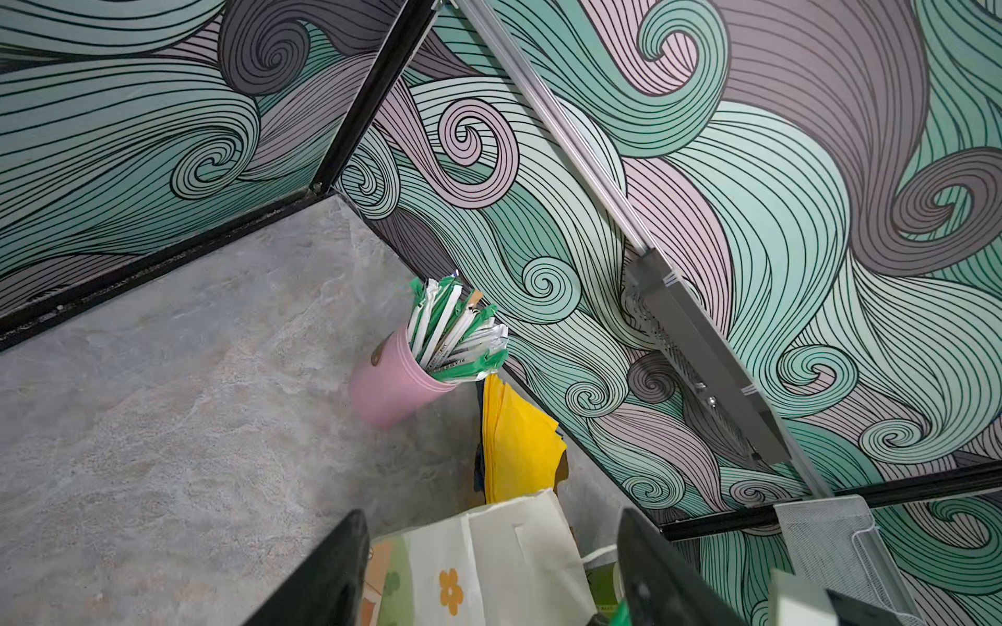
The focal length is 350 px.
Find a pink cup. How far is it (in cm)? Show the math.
Location: (391, 387)
Edge pixels: (369, 358), (416, 409)
Size in the image = √((416 - 369)² + (409 - 358)²) = 69 px
True size ≈ 9.1 cm
Depth = focal length · true size / size in the image = 350 · 9.1 / 69 = 46.2 cm
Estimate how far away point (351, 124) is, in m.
0.62
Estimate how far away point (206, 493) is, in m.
0.36
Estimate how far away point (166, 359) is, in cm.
38.2
